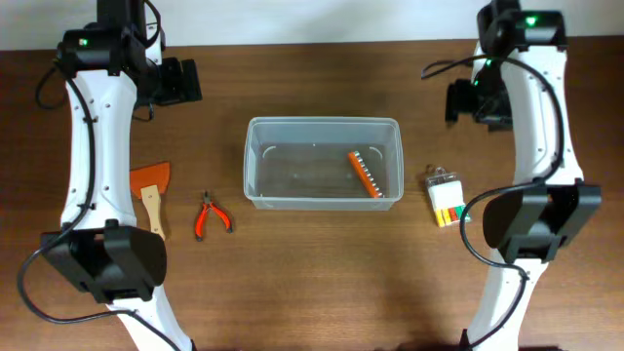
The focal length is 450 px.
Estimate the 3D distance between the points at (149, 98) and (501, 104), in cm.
54.7
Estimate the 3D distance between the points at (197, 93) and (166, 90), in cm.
4.8
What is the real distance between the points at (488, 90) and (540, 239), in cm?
24.4
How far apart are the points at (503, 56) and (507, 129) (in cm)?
20.2
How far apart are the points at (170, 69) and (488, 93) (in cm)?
49.1
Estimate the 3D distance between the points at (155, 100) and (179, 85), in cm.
4.5
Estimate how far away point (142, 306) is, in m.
0.549
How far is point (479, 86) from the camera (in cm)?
69.1
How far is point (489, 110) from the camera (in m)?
0.717
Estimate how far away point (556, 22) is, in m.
0.565
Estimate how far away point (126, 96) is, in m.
0.513
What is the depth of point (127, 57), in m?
0.520
